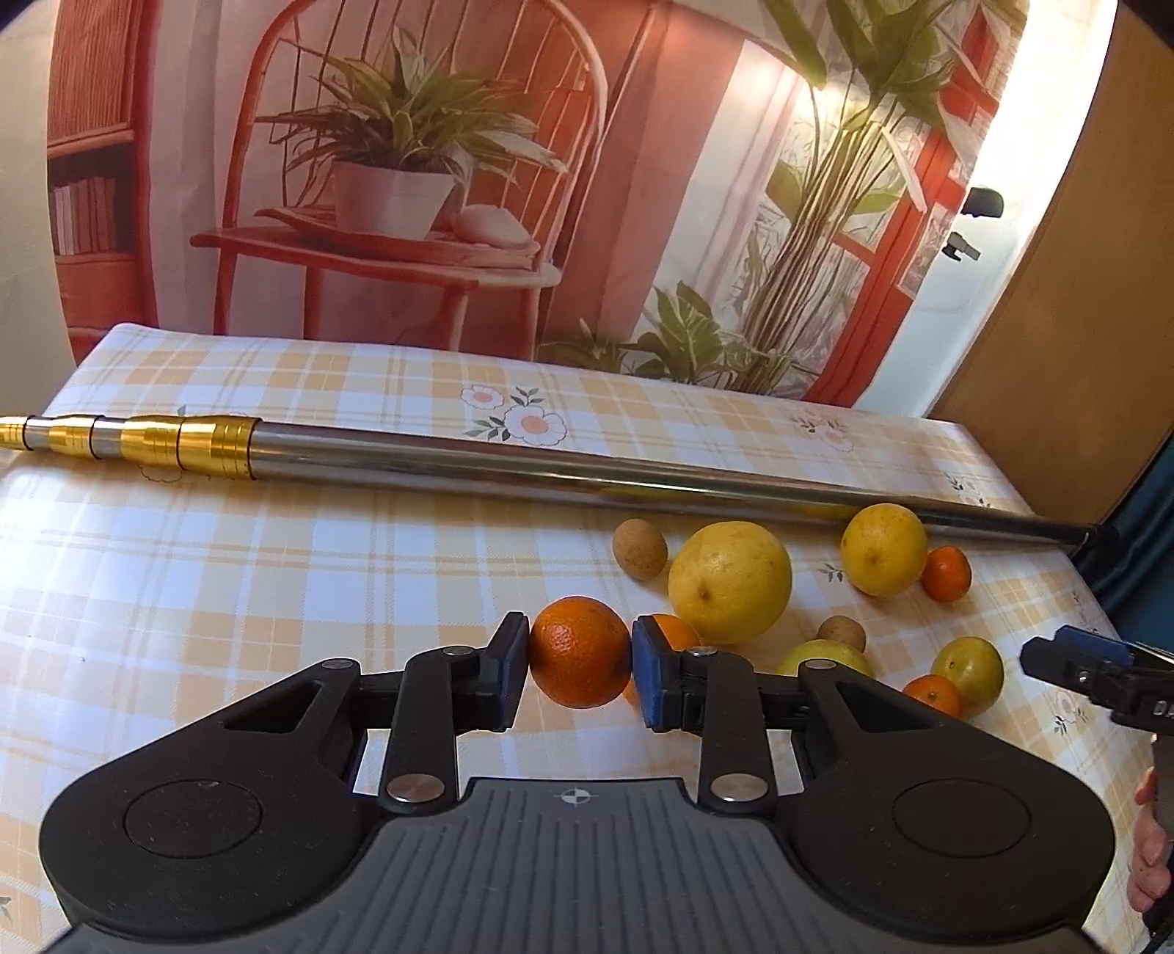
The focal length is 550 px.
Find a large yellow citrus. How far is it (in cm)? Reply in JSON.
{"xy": [882, 544], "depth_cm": 27.5}
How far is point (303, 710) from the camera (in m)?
0.083
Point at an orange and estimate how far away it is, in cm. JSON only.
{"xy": [580, 647], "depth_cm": 13.8}
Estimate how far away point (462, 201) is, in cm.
54.2
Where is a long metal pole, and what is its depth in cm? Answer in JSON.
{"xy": [246, 448], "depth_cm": 22.3}
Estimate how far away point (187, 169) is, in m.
0.432
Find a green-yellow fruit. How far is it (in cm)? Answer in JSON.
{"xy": [731, 571], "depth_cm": 21.8}
